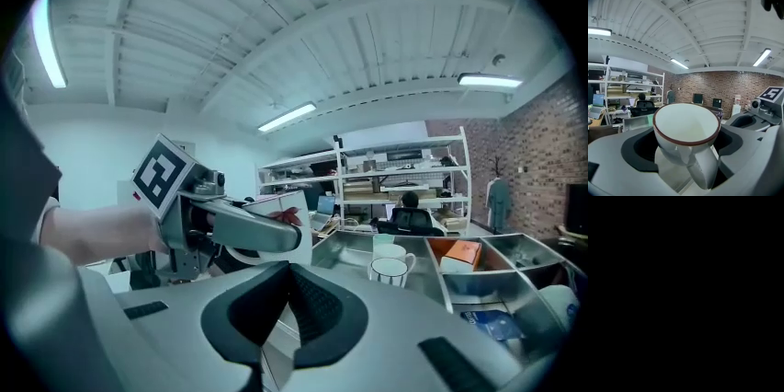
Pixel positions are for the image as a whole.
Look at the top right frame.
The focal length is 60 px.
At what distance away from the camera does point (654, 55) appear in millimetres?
2304

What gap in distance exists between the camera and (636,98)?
1178 millimetres

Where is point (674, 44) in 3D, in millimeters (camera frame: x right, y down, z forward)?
(-406, -1873, 1703)

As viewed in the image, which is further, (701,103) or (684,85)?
(684,85)

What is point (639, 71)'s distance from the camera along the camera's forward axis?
155.6 cm

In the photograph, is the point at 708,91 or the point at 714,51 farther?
the point at 708,91

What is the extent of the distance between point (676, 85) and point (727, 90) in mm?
3239

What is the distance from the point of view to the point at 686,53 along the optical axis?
2265 mm

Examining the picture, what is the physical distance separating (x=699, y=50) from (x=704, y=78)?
1.669 m

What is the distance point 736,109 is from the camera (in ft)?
7.257

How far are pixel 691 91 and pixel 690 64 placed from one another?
5.317 feet

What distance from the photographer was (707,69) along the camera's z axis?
3.051m

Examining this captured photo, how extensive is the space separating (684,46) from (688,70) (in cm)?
187.4

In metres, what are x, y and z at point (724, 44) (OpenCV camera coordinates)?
(1.299, -1.727, 1.405)

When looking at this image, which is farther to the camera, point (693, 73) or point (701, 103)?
point (693, 73)

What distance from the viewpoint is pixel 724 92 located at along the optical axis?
273.4 centimetres

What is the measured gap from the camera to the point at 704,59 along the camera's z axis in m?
2.358
